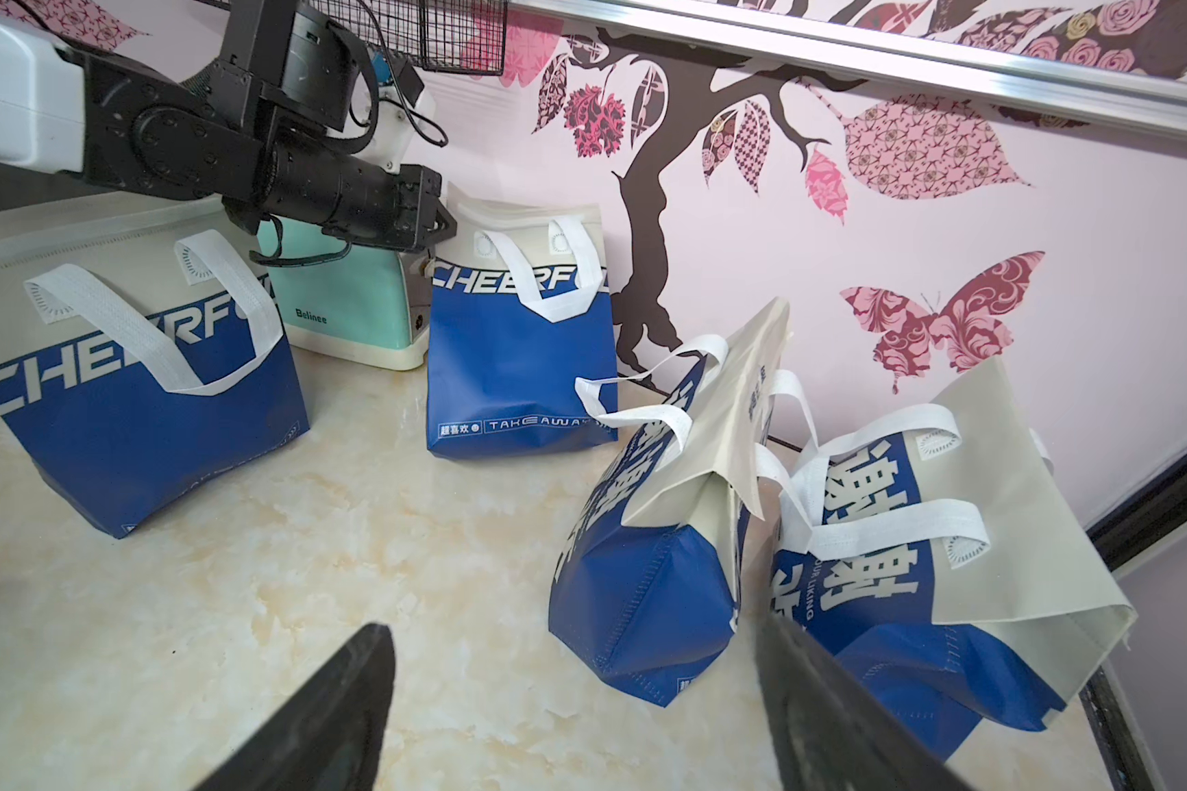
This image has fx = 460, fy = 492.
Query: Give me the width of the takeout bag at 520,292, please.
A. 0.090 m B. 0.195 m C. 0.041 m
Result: B. 0.195 m
